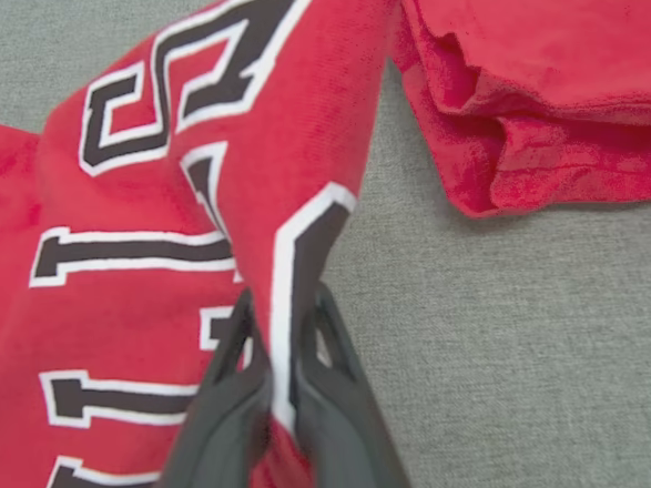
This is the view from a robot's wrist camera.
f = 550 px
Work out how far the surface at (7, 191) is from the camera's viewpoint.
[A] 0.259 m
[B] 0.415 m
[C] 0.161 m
[C]
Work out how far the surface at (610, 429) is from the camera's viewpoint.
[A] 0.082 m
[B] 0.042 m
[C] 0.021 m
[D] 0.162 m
[D]
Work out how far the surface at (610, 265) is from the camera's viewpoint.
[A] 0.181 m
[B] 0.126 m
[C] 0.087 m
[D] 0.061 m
[A]
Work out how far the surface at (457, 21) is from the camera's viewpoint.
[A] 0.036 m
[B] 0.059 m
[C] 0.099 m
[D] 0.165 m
[D]
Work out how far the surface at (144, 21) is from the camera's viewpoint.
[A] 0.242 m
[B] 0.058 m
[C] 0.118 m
[A]
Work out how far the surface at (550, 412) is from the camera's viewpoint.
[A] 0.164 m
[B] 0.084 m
[A]
